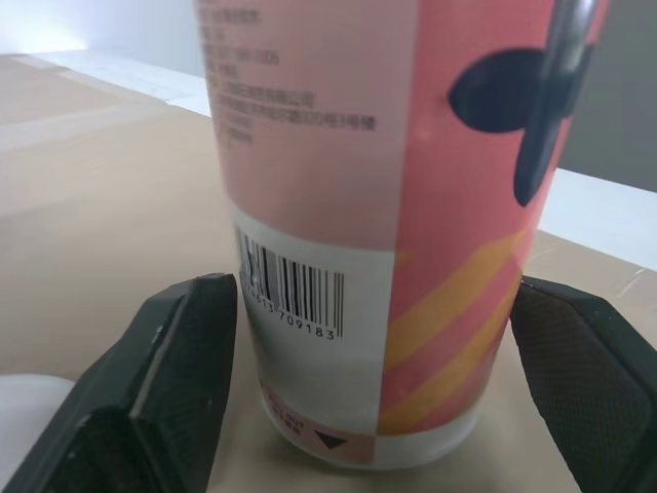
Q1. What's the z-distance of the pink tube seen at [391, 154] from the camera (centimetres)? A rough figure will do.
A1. roughly 5 centimetres

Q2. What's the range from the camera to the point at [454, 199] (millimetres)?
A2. roughly 54 millimetres

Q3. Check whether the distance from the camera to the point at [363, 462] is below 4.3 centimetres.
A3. no

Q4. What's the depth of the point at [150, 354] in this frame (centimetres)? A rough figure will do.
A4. roughly 6 centimetres

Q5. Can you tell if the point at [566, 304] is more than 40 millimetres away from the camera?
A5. yes

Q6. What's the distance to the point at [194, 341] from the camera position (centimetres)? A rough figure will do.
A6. roughly 7 centimetres

